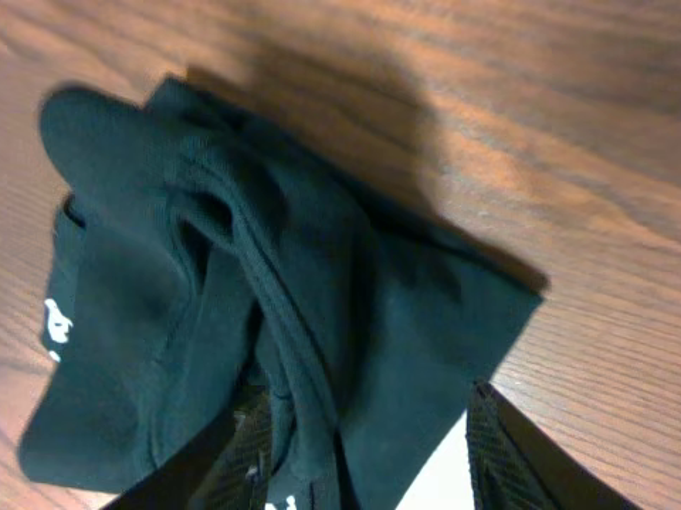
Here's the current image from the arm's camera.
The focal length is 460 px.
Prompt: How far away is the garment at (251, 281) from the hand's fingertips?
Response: 79 millimetres

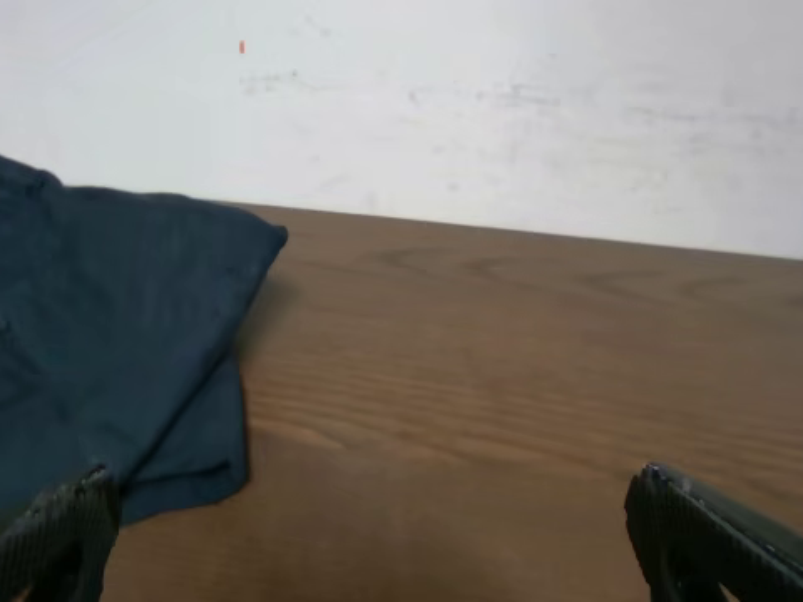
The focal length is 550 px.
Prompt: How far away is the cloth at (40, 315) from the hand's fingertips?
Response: 325 millimetres

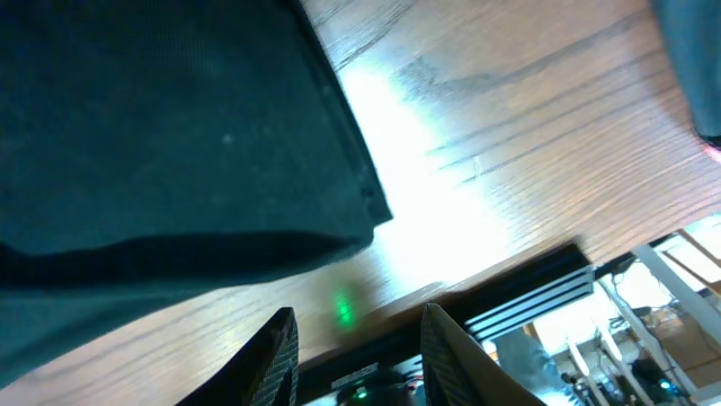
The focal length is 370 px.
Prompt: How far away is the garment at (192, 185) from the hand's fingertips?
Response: 107 millimetres

